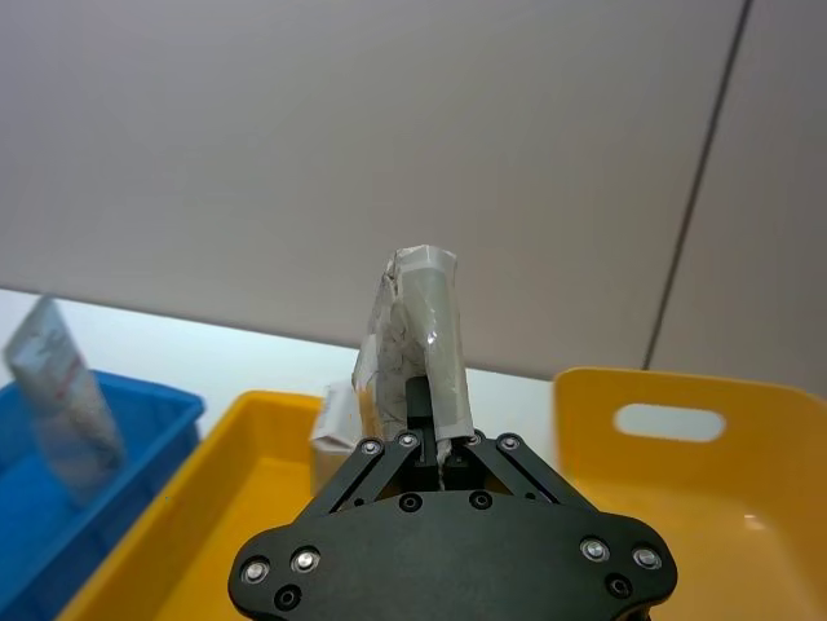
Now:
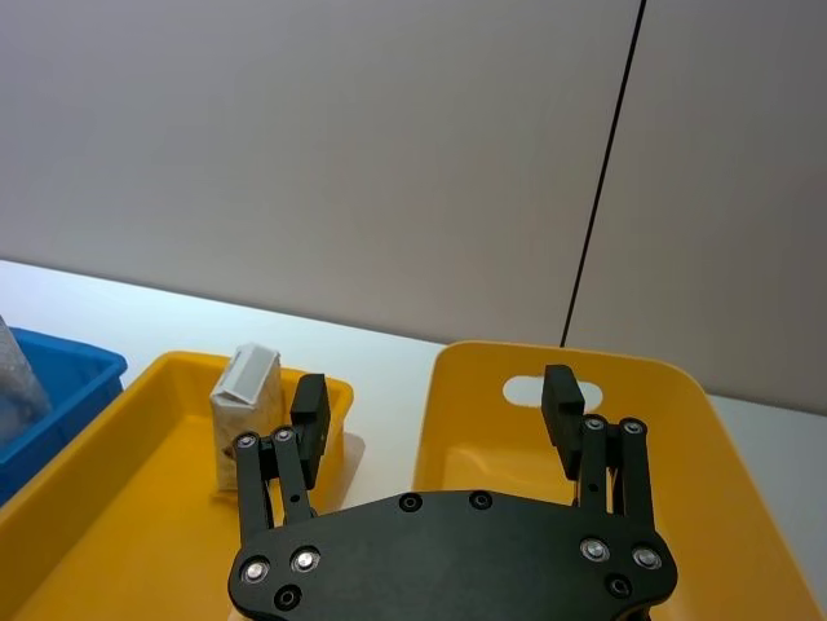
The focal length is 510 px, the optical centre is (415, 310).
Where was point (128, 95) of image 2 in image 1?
[194, 127]
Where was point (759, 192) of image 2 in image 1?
out of view
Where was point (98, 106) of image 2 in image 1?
[163, 140]
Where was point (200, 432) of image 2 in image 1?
[281, 476]
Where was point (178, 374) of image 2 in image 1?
[258, 415]
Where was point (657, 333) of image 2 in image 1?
[753, 354]
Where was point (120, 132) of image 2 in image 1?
[184, 165]
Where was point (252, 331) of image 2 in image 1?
[319, 366]
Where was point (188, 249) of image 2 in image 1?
[248, 282]
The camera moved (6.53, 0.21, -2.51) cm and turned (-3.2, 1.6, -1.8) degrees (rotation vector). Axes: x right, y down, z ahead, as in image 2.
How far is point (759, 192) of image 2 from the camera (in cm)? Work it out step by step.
Same point in image 1: out of view, so can't triangulate
Depth: about 43.5 cm
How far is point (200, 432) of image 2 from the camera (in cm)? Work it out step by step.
Same point in image 1: (281, 476)
Lens distortion: small
Without the rotation = (281, 476) rotated by (3.2, -1.6, 1.8) degrees = (263, 442)
Disparity in x = 263 - 200 = 63 px
Pixels from centre = 263 - 415 = -152 px
Depth = (focal length * move right - pixels from centre * move ahead) / disparity = (510 * 6.53 - (-152) * (-2.51)) / 63 = (3330.3 - 381.52) / 63 = 2948.78 / 63 = 46.8 cm
